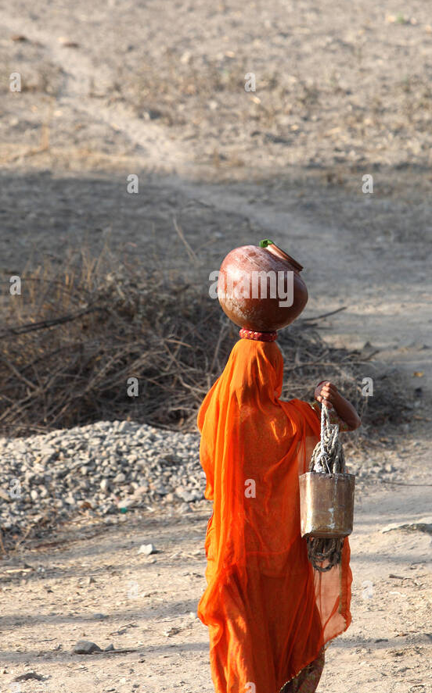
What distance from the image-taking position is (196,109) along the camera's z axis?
23605mm

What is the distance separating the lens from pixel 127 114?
926 inches

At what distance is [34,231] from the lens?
1788cm

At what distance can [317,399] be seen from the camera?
18.3 ft

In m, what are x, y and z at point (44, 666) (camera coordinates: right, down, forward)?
(-0.58, 1.08, 7.43)

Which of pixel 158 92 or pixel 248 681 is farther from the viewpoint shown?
pixel 158 92

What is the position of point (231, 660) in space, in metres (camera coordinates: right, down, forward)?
(0.04, 0.80, 5.57)

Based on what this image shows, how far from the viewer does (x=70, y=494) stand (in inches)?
406

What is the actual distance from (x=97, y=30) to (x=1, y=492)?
18.3 metres

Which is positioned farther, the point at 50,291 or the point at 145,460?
the point at 50,291

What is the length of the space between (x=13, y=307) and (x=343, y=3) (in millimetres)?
17291

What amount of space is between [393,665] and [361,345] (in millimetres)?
6534

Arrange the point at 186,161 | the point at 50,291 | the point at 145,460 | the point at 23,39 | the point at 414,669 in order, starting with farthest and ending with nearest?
1. the point at 23,39
2. the point at 186,161
3. the point at 50,291
4. the point at 145,460
5. the point at 414,669

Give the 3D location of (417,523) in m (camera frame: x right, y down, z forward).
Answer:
(0.87, 0.76, 9.43)

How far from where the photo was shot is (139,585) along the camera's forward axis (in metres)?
8.80

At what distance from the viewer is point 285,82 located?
81.0 feet

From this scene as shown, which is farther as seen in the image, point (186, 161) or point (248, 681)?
point (186, 161)

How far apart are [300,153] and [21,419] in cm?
1055

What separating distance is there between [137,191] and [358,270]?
3804 mm

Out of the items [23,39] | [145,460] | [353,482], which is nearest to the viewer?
[353,482]

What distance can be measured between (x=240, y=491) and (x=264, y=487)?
0.08 m

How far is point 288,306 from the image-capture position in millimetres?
5314

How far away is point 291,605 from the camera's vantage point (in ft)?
18.7
